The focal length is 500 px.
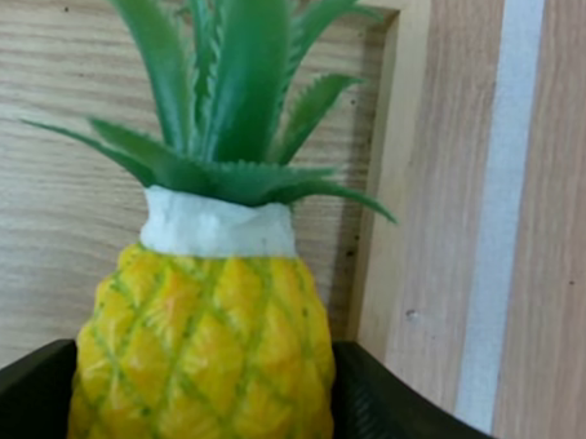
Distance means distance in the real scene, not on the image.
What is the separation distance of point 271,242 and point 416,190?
7.2 cm

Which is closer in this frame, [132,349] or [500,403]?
[132,349]

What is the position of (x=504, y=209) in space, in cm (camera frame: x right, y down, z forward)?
(6.4, -0.3, 15.5)

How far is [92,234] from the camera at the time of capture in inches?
5.51

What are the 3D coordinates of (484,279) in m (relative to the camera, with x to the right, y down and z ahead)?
(0.058, 0.018, 0.155)

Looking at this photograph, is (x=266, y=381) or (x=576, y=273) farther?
(x=576, y=273)

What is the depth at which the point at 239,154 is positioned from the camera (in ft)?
0.296

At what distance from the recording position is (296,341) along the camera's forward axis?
0.092m

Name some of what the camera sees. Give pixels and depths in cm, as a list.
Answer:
- tape strip (507,172): 15.5 cm
- pineapple (202,366): 8.3 cm

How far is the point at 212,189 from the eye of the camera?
0.092 metres

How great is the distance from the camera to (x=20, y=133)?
13.9cm

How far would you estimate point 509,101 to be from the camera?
15.5 centimetres

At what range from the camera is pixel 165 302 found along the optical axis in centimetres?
8.7

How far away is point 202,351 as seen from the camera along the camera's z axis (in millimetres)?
84

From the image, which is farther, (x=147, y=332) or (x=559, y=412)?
(x=559, y=412)

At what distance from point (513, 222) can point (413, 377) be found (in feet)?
0.183

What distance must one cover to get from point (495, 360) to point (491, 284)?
0.023 metres

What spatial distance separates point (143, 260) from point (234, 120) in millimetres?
31
